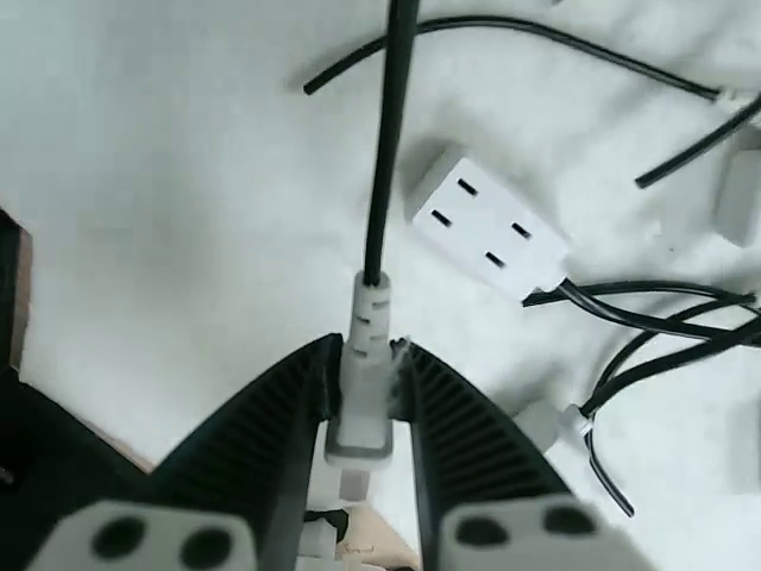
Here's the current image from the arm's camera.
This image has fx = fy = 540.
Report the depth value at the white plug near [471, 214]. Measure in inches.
The white plug near [471, 214] sits about 6.5 in away.
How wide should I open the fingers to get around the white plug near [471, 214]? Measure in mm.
About 27 mm, judging by the image.
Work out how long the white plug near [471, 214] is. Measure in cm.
I make the white plug near [471, 214] about 5.5 cm.
